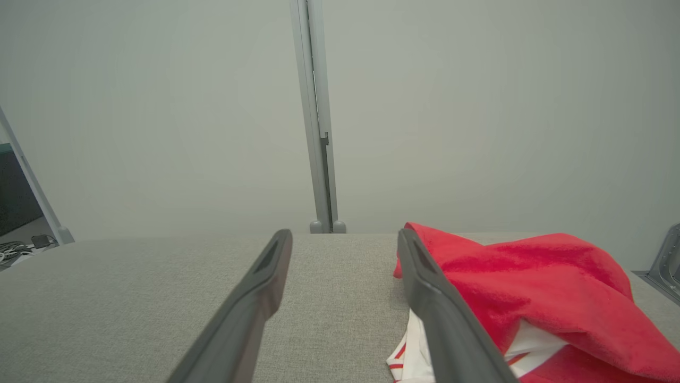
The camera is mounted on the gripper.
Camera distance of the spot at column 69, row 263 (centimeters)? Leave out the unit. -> 45.1
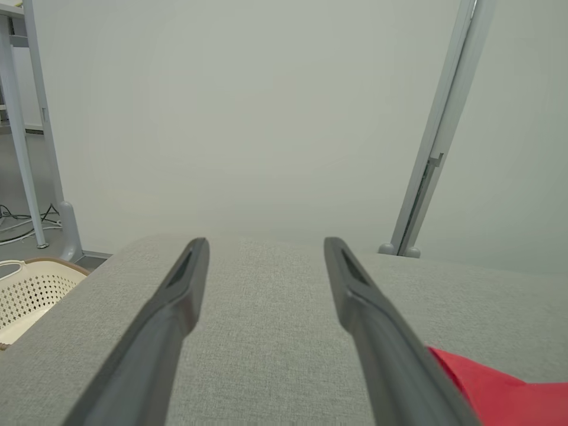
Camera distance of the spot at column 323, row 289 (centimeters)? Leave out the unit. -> 36.8
